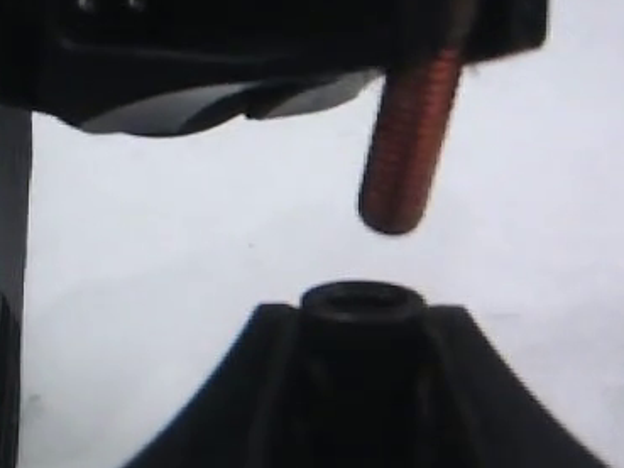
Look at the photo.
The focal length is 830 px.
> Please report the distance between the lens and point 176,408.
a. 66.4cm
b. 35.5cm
b
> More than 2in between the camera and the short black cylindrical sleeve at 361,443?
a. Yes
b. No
a
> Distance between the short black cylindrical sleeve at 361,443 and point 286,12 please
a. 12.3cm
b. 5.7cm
b
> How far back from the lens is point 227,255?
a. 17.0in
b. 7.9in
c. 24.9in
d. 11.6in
a
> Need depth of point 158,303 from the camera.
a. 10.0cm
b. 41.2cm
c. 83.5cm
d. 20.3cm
b
